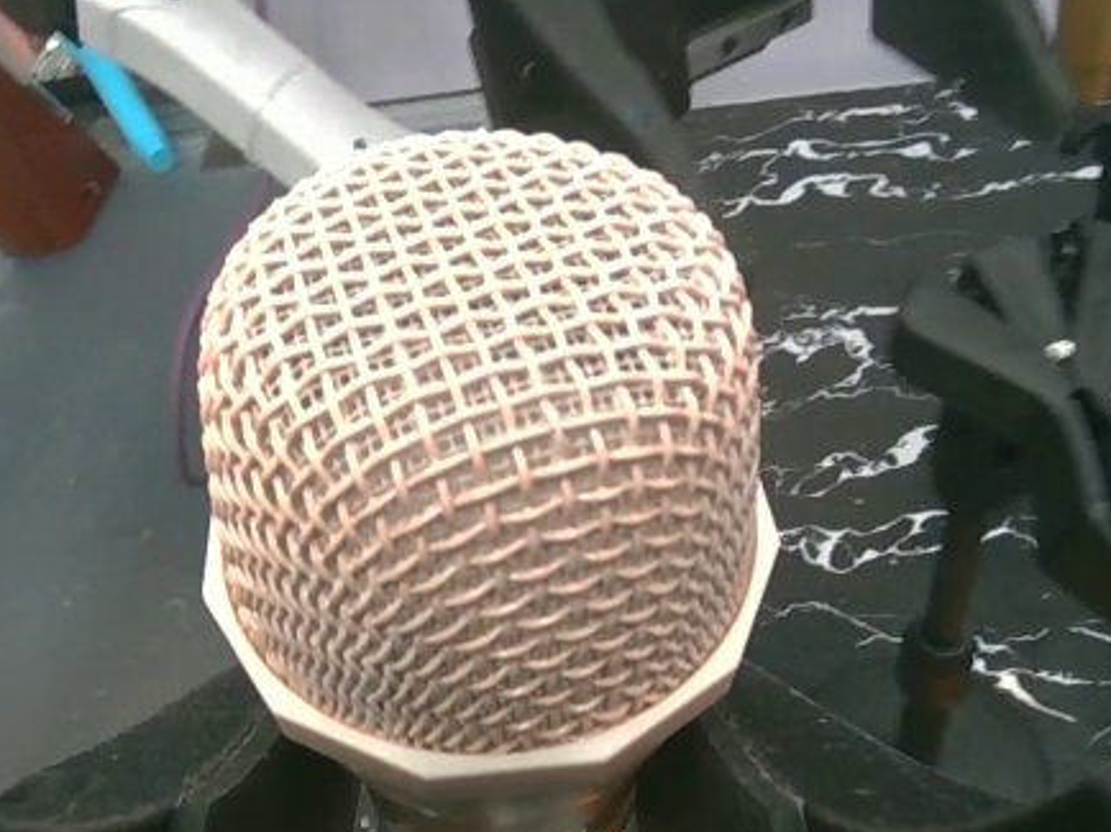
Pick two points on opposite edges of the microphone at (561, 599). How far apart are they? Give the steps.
True size ≈ 4.7 cm
Edge pixels: (214, 611), (761, 593)
Apparent size = √((761 − 214)² + (611 − 593)²) = 547 px
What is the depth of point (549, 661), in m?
0.071
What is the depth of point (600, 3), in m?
0.255
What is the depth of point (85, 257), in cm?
84.7
